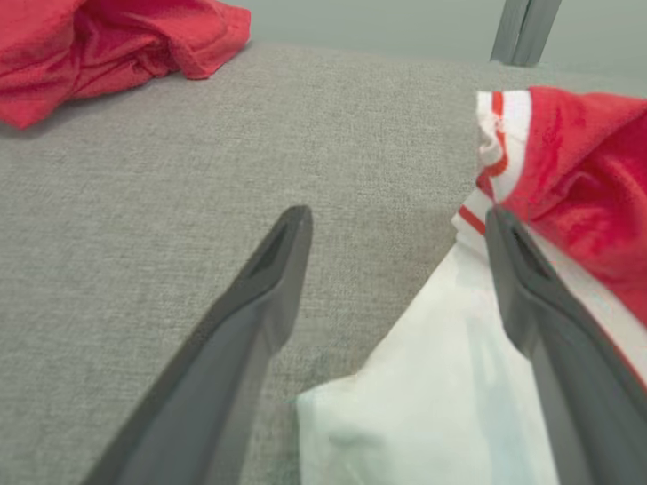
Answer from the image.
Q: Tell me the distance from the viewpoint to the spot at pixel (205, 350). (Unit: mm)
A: 73mm.
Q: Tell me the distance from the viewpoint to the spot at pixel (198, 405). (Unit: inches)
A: 2.7in.
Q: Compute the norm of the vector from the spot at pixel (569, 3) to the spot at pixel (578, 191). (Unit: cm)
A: 56.4cm.
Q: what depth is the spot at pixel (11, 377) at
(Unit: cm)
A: 15.0cm.
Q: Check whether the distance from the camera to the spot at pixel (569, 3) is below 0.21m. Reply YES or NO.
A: NO.
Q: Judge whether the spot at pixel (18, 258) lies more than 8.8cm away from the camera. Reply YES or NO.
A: YES.
